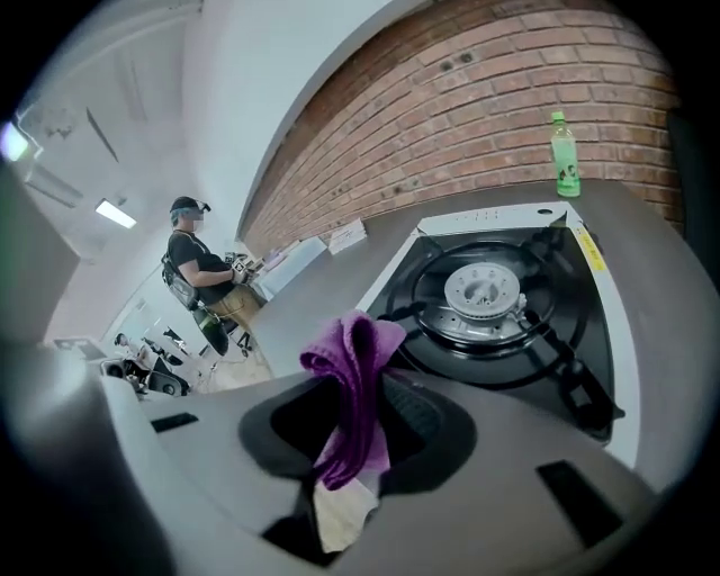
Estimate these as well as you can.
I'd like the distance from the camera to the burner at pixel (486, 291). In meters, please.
~0.136 m
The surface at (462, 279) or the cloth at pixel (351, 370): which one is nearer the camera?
the cloth at pixel (351, 370)
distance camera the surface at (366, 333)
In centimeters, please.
~10.1 cm
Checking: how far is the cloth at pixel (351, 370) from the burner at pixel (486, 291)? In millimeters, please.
~139 mm
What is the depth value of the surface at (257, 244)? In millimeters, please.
~2879 mm
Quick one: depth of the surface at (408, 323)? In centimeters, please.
~14.9 cm
